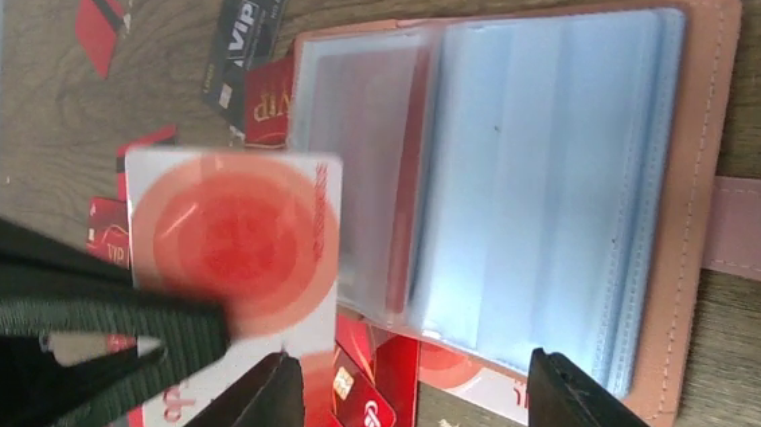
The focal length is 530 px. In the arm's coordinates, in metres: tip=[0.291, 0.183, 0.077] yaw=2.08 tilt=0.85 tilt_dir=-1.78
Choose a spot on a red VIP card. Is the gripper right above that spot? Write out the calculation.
Red VIP card: at (369, 416)
Where the gripper would land: (548, 340)
Gap right in the picture: about -0.077 m
Gap up in the picture: about -0.039 m
Picture right, in the arm's axes = (cos(yaw), sin(yaw)) = (cos(2.08), sin(2.08)) = (-0.487, 0.873)
Picture up, in the arm's axes = (-sin(yaw), cos(yaw)) = (-0.873, -0.487)
Move = gap right * picture right + gap up * picture up = -0.077 * (-0.487, 0.873) + (-0.039) * (-0.873, -0.487) = (0.072, -0.048) m
Target = tip + move = (0.291, 0.183) + (0.072, -0.048) = (0.363, 0.135) m
Length of the move = sqrt(0.072^2 + (-0.048)^2) = 0.087 m
Lined up (within 0.02 m)? 0.087 >= 0.02, so no
